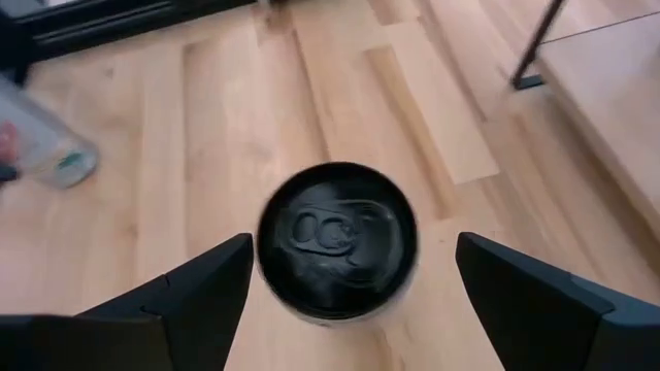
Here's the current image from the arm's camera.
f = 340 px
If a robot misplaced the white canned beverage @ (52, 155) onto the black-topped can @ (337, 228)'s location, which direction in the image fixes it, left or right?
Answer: Left.
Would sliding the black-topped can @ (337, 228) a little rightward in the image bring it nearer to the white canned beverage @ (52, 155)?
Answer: No.
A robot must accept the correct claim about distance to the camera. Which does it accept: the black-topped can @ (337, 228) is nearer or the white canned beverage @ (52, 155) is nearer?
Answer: The black-topped can is nearer.
